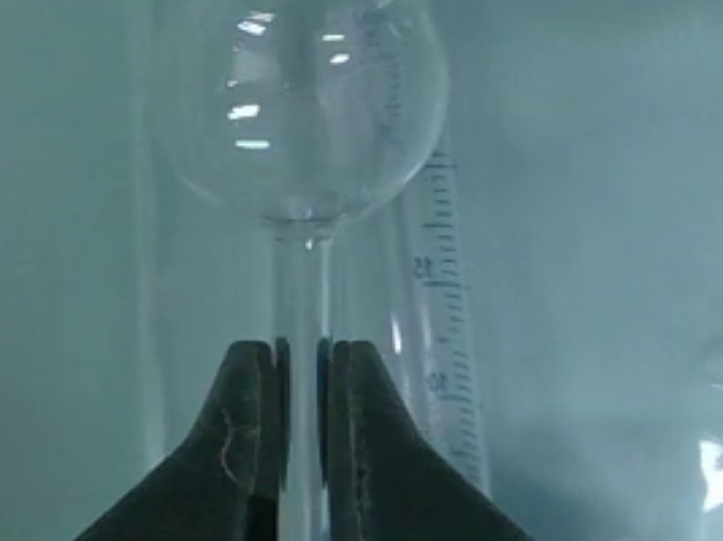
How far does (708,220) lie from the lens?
19.9cm

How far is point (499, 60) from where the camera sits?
198 mm

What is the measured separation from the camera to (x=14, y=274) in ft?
0.501

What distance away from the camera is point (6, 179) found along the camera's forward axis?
15.0 centimetres

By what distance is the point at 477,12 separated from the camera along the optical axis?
0.197 meters

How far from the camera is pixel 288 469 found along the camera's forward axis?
100 millimetres

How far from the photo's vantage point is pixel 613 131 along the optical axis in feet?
0.650

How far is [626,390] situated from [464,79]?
0.062 metres

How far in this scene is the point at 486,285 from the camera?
209 millimetres

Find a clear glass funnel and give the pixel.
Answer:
(301, 63)

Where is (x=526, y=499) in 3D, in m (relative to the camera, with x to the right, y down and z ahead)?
(0.030, 0.042, 0.218)

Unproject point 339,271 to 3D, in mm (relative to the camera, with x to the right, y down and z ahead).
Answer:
(-4, 0, 217)
